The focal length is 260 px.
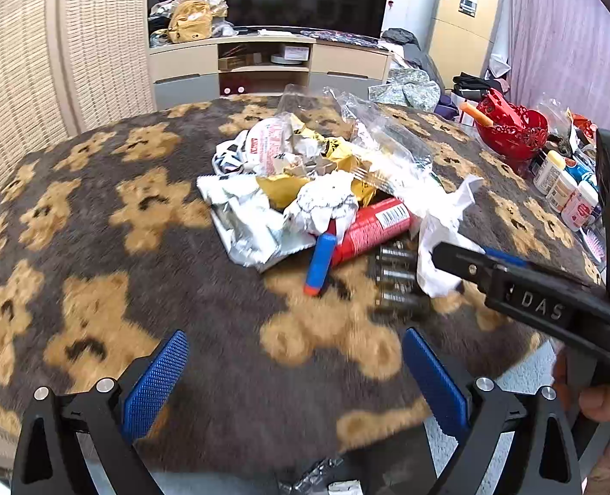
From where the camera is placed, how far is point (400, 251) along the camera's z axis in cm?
20.9

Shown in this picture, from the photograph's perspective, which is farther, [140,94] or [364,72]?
[364,72]

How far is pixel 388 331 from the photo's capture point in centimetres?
17.3

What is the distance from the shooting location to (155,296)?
0.17m

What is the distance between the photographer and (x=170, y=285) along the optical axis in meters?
0.18

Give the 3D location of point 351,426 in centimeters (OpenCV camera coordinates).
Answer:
(2.9, 10.7, 13.0)

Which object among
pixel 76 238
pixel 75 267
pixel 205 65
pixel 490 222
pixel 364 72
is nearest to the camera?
pixel 75 267

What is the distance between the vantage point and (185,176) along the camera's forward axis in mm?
264

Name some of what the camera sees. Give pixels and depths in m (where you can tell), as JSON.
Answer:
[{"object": "red basket", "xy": [511, 131]}, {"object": "bear-print fleece blanket", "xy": [124, 245], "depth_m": 0.194}, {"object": "small blue tube", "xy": [319, 265], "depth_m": 0.178}, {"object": "red tube", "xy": [371, 232], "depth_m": 0.202}, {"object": "woven folding screen", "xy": [9, 86]}, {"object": "bin", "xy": [326, 488]}]

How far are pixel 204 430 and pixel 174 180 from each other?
0.801 feet

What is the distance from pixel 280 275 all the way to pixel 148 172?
0.698ft

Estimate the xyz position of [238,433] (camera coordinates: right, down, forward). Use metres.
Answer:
(-0.038, 0.107, 0.121)

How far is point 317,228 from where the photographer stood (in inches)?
6.76

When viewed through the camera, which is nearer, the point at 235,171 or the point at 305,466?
the point at 305,466

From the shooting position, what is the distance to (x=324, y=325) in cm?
17.3

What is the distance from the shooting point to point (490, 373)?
154 millimetres

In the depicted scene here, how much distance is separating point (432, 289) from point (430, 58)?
80.57 inches

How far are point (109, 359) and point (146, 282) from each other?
0.07m
